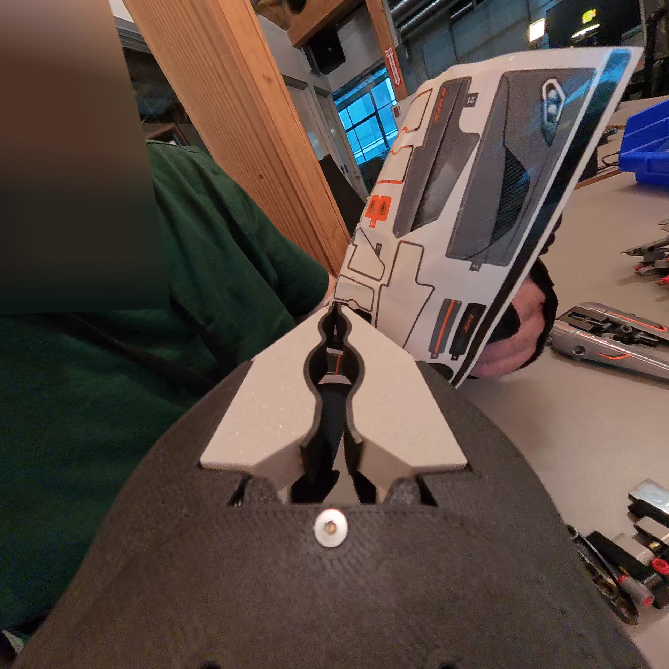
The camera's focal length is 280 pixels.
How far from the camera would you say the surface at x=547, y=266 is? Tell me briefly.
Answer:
Roughly 15.6 inches.
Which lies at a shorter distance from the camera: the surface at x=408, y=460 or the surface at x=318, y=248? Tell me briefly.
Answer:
the surface at x=408, y=460
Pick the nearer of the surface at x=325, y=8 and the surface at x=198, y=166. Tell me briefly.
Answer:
The surface at x=198, y=166, by the look of it.
